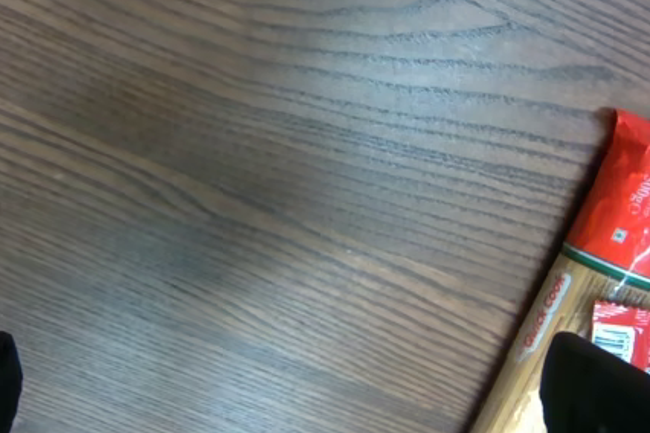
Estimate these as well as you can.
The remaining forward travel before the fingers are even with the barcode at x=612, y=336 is 9 cm.
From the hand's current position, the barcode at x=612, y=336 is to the right.
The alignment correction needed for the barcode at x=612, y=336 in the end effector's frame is 15 cm right and 8 cm down.
